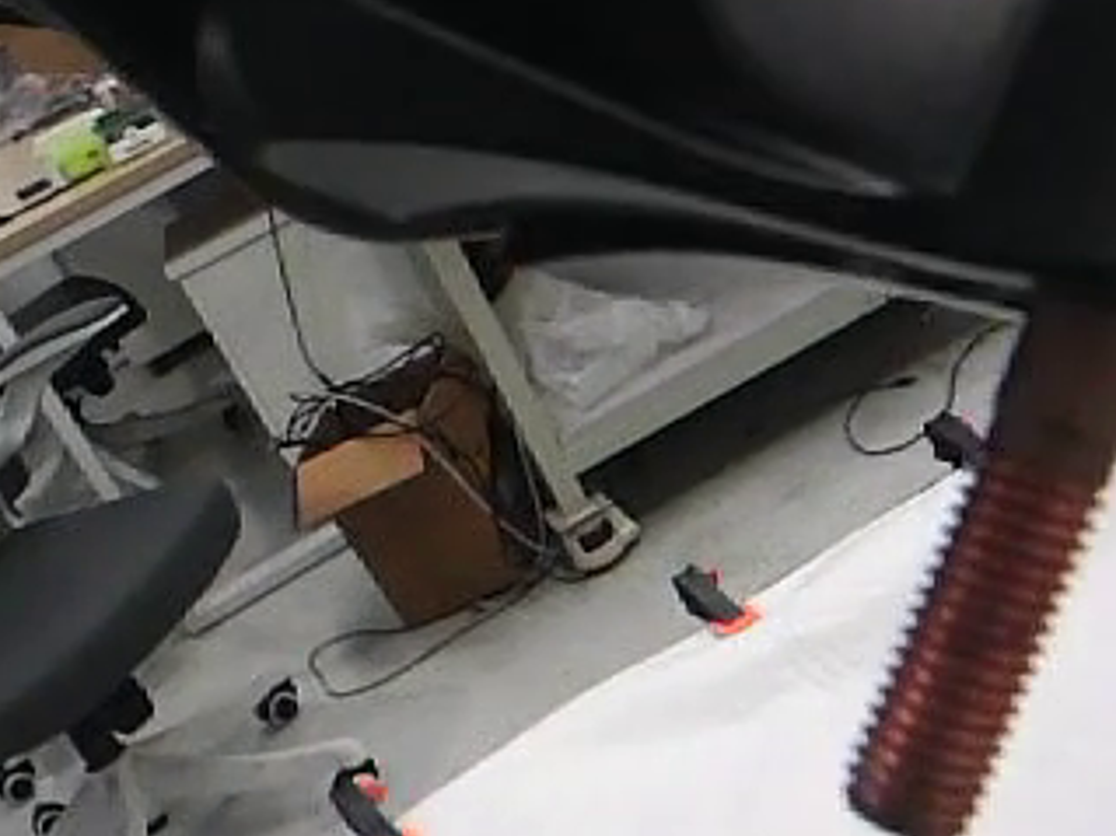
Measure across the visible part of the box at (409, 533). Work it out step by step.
Actual size ≈ 28.3 cm
Edge pixels: (384, 420), (429, 621)
Size in the image = √((429 − 384)² + (621 − 420)²) = 206 px
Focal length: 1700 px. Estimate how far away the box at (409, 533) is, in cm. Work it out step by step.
Distance = focal length × actual size / size in the image = 1700 × 28.3 / 206 = 233.5 cm
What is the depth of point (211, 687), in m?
2.496
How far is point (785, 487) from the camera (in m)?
2.248
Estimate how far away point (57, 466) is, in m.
2.564
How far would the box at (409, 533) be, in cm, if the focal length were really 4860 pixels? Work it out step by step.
Distance = focal length × actual size / size in the image = 4860 × 28.3 / 206 = 667.7 cm
